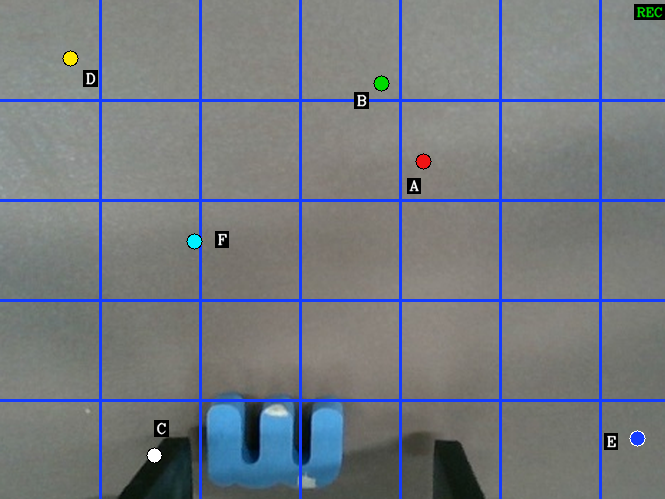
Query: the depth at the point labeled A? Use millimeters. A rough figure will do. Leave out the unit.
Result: 141
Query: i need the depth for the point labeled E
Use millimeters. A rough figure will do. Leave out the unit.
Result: 151
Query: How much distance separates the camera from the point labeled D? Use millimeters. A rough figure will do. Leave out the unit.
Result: 139
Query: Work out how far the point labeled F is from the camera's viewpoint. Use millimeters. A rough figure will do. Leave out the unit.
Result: 145
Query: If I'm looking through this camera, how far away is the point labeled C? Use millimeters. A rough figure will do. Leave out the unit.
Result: 141
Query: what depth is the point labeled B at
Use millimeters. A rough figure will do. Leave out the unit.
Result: 139
